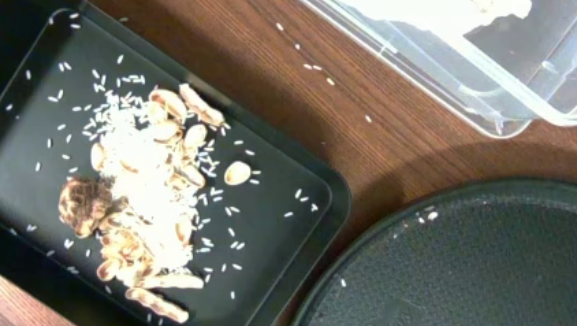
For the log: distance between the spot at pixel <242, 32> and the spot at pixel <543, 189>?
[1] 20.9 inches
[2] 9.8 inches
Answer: 2
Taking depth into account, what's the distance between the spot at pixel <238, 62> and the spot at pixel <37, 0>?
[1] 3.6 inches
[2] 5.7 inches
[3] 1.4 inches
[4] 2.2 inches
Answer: 2
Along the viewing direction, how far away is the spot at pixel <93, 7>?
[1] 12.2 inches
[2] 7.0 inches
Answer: 1
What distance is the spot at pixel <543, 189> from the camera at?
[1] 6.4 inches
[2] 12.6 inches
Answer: 2
